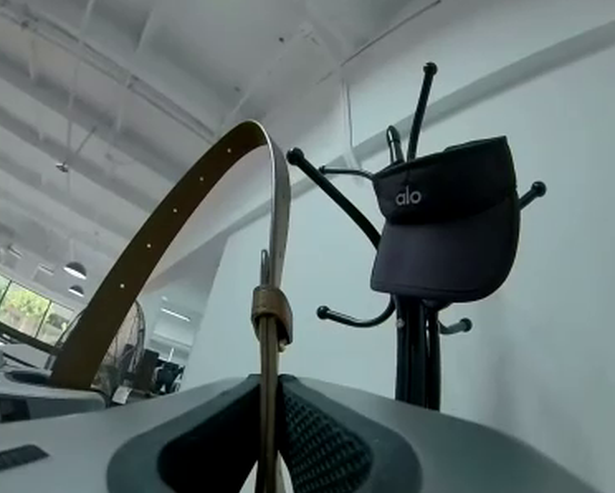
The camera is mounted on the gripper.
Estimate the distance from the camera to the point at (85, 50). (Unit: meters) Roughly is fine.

1.4 m

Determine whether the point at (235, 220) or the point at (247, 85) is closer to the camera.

the point at (235, 220)

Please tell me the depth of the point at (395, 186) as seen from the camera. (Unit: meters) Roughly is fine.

0.2 m

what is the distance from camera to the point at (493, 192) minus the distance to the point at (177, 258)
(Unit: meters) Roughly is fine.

-2.1 m

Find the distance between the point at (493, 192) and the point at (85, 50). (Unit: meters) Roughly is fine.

3.1 m

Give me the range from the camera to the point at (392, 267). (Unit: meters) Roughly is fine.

0.2 m

